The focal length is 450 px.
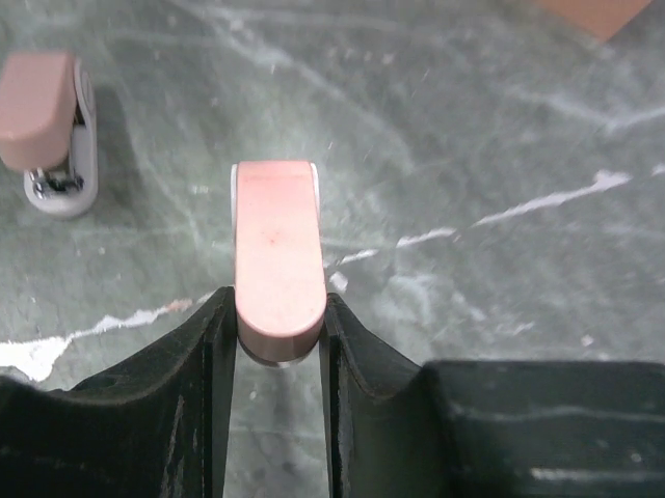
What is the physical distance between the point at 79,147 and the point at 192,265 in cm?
6.9

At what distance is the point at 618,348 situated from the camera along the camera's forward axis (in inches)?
8.80

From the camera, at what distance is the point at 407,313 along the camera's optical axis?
8.03 inches

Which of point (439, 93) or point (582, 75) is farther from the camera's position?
point (582, 75)

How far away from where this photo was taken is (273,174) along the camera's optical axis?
130 mm

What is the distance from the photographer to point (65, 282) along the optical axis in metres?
0.17

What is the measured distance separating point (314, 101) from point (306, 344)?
0.503 feet

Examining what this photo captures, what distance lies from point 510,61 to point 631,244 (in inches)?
4.70

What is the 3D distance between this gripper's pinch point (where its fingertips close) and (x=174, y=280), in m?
0.06

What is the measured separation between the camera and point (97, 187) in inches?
7.34

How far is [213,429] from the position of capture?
10.8 cm

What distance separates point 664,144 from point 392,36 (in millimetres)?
169

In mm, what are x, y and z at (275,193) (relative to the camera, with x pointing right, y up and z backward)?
(-16, 15, -125)

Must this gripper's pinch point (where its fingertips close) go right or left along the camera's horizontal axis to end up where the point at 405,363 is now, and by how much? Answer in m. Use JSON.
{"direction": "right", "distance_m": 0.031}

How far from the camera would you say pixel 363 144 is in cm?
22.6

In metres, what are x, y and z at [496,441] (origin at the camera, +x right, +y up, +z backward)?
(0.011, -0.013, -0.032)

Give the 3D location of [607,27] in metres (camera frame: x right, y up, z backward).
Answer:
(0.162, 0.131, -0.277)

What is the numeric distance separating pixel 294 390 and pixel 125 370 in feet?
0.37

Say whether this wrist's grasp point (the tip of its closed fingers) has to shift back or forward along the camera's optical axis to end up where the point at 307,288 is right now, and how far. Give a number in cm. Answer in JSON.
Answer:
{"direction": "back", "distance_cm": 3.9}

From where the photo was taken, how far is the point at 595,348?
0.723ft

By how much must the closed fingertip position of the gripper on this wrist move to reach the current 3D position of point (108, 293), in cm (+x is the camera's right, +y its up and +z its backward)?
(-7.4, 0.0, -2.8)

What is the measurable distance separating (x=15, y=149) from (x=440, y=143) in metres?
0.19

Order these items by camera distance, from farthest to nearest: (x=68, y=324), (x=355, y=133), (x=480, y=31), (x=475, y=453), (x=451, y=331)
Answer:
(x=480, y=31)
(x=355, y=133)
(x=451, y=331)
(x=68, y=324)
(x=475, y=453)

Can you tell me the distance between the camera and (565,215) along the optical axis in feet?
0.79

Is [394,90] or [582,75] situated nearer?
[394,90]

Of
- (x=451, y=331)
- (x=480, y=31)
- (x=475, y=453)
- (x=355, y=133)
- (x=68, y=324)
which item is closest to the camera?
(x=475, y=453)

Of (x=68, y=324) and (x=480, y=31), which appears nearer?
(x=68, y=324)
